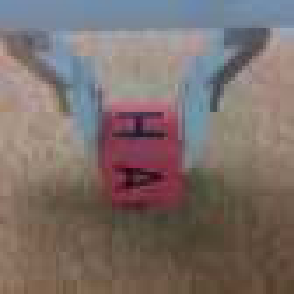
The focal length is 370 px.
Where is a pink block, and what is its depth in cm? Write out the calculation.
Position in the image: (141, 152)
Opposite edges: (99, 150), (180, 150)
Span in pixels = 180 - 99 = 81 px
Physical span ~ 3.6 cm
Distance from the camera = focal length * physical span / span in pixels = 370 * 3.6 / 81 = 16.4 cm
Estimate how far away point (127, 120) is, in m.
0.172
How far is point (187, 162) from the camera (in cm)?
18.1
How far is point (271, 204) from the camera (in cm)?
19.1
